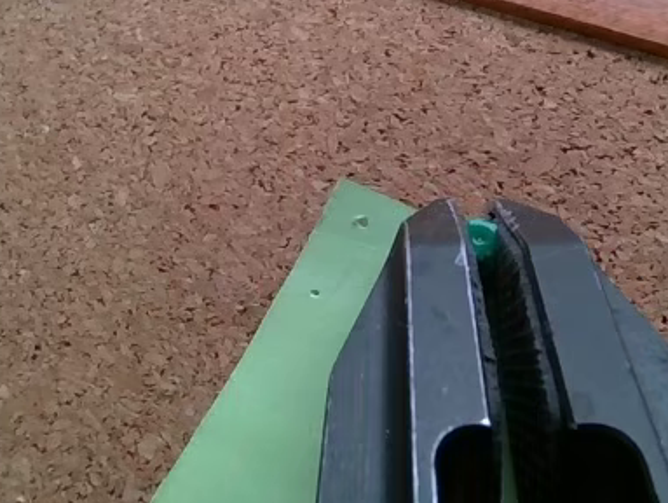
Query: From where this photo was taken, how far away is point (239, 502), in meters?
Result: 0.092
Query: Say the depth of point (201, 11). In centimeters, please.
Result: 14.2
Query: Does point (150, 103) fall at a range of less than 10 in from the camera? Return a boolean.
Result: true
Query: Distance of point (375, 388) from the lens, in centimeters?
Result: 6.6
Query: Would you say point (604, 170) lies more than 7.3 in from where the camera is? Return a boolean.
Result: false
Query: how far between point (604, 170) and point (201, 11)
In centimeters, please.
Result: 8.8
